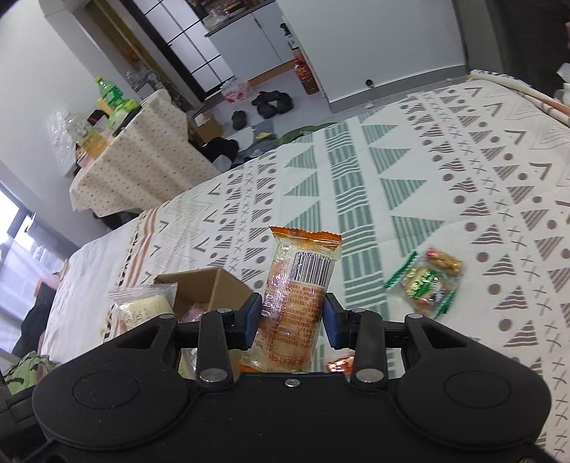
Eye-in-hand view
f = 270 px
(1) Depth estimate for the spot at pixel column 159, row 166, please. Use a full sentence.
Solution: Judging by eye, the spot at pixel column 159, row 166 is 82.0 centimeters from the camera.
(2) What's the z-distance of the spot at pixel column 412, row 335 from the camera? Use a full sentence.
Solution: Judging by eye, the spot at pixel column 412, row 335 is 7.5 centimeters from the camera.
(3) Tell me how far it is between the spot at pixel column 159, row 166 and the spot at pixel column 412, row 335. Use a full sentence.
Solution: Between the spot at pixel column 159, row 166 and the spot at pixel column 412, row 335, the distance is 93.6 centimeters.
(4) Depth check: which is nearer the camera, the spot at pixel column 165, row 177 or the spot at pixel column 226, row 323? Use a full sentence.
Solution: Of the two, the spot at pixel column 165, row 177 and the spot at pixel column 226, row 323, the one nearest the camera is the spot at pixel column 226, row 323.
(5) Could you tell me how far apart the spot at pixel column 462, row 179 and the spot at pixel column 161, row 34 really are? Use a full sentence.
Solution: Taking depth into account, the spot at pixel column 462, row 179 and the spot at pixel column 161, row 34 are 335.2 centimeters apart.
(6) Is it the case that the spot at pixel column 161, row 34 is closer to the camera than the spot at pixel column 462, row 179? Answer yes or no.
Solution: no
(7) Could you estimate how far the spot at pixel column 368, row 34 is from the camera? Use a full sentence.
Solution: The spot at pixel column 368, row 34 lies at roughly 106.7 centimeters from the camera.
